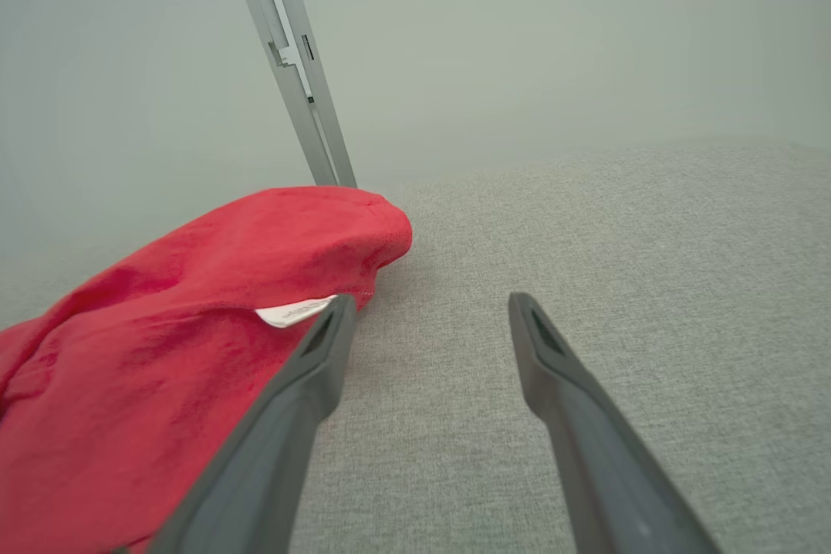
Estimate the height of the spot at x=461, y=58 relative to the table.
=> 3.0 cm.
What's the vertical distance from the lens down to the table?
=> 16.3 cm.
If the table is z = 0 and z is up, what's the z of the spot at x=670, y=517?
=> 9.7 cm.
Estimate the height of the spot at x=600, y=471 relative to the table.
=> 9.4 cm.
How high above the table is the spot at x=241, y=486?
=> 10.6 cm.
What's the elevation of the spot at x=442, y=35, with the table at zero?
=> 6.6 cm.
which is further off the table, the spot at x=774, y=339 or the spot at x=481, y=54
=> The spot at x=481, y=54.
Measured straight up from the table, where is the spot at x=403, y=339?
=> 0.0 cm.
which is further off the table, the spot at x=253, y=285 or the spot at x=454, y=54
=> The spot at x=253, y=285.
